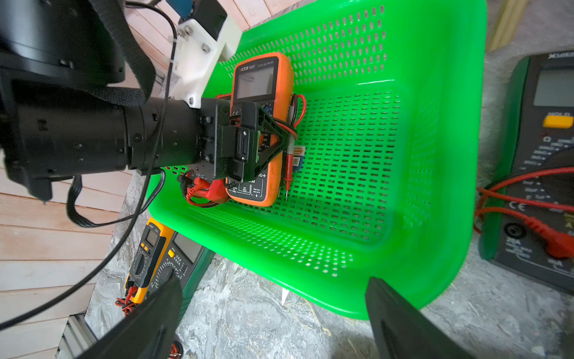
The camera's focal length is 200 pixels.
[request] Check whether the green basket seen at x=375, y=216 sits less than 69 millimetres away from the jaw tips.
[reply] No
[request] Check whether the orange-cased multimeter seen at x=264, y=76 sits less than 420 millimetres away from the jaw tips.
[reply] Yes
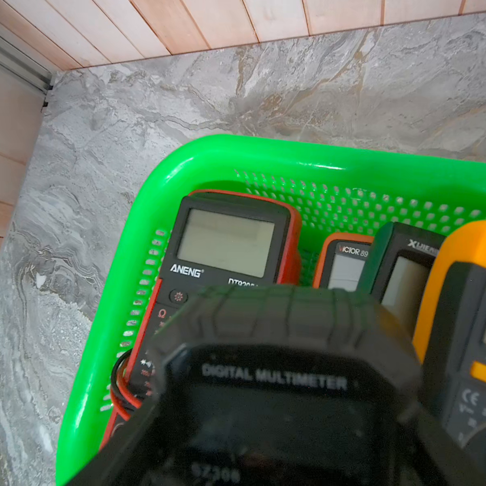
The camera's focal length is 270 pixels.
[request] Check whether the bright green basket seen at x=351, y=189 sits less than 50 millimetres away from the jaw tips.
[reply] No
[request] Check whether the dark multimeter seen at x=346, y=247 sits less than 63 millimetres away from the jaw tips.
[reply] No
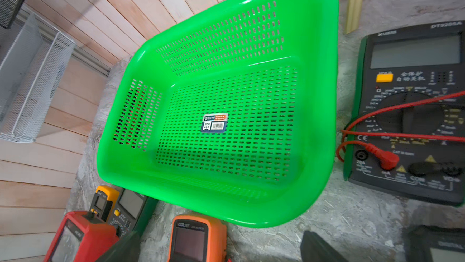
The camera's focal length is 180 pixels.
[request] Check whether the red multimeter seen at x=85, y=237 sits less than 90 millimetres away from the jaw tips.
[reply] No
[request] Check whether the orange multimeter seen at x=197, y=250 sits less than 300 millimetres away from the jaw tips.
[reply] Yes
